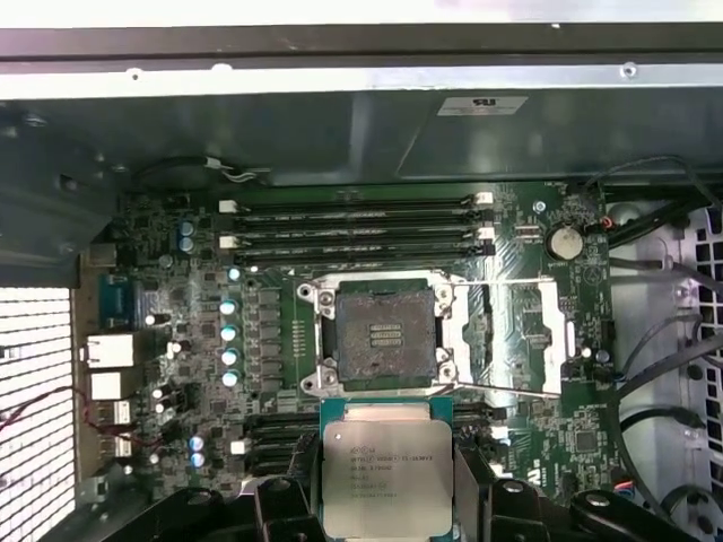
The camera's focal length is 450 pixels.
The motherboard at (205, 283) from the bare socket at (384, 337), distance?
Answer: Around 0.112 m
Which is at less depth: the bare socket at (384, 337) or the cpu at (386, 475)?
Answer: The cpu
